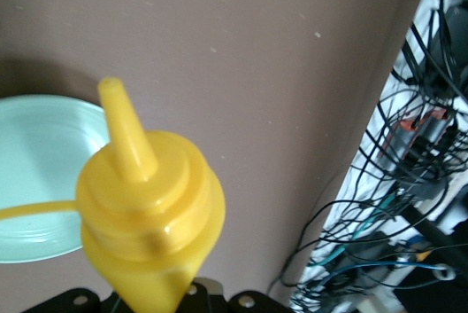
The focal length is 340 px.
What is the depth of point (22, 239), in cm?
35.0
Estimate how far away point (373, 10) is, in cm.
38.0
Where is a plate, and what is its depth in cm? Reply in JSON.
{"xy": [18, 150], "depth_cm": 29.2}
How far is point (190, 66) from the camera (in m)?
0.325
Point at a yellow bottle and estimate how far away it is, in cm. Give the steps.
Location: (149, 197)
Edges: (86, 253), (200, 152)
Apparent size = sqrt((200 - 86)^2 + (253 - 152)^2) = 152 px
Real size ≈ 4.4 cm
Depth = focal length * real size / apparent size = 340 * 4.4 / 152 = 9.8 cm
